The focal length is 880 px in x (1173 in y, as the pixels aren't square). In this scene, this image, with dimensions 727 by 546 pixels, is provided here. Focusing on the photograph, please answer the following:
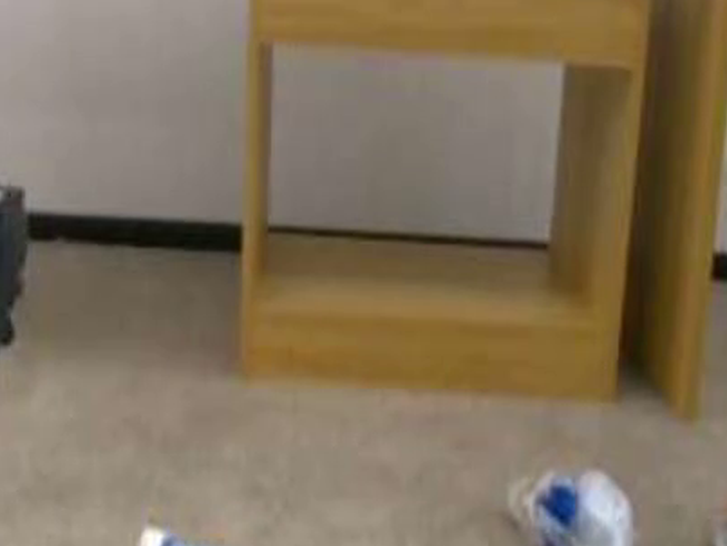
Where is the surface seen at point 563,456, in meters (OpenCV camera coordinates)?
(0.270, 0.186, 1.220)

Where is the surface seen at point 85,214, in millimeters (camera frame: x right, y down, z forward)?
(-608, -97, 1882)

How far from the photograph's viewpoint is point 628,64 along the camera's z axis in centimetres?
129.6

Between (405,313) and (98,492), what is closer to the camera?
(98,492)

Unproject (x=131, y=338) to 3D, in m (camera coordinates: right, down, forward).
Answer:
(-0.392, 0.082, 1.456)

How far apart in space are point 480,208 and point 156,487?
3.406 feet

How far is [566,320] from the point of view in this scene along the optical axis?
1.383 m

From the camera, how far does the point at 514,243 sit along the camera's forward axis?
6.364ft

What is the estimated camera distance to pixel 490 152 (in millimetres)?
1904

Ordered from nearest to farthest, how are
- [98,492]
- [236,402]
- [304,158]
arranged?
[98,492]
[236,402]
[304,158]

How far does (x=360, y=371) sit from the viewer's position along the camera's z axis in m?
1.355

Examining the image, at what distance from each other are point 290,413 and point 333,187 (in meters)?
0.697

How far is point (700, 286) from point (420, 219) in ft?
2.356

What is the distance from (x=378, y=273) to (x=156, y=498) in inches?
22.53

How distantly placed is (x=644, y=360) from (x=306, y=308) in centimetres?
56.2

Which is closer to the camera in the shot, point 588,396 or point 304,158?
point 588,396

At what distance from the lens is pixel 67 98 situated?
1.849m

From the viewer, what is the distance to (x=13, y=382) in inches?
50.26

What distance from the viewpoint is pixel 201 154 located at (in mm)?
1881

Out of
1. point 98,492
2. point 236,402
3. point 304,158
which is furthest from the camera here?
point 304,158

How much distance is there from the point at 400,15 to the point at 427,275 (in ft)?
1.263

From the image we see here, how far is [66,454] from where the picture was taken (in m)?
1.115

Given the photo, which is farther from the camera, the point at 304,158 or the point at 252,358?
the point at 304,158
